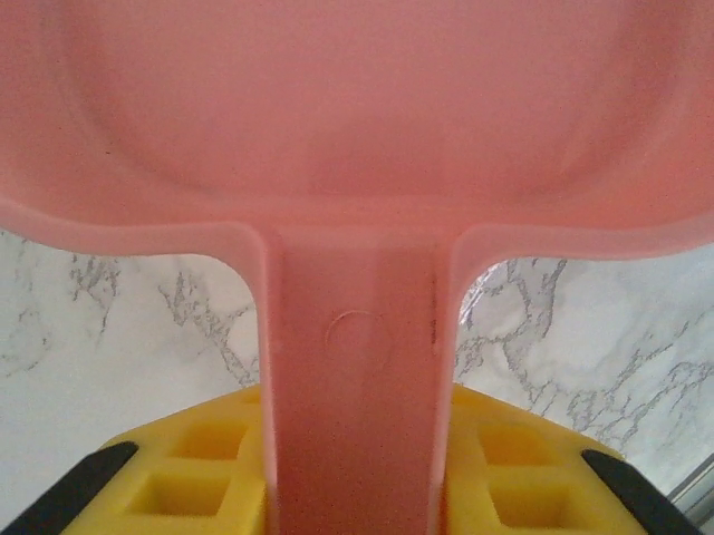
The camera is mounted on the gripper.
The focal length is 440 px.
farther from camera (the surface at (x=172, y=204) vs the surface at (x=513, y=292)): the surface at (x=513, y=292)
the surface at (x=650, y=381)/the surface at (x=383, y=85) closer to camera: the surface at (x=383, y=85)
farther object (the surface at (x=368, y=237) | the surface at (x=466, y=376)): the surface at (x=466, y=376)
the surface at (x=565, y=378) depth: 13.9 cm
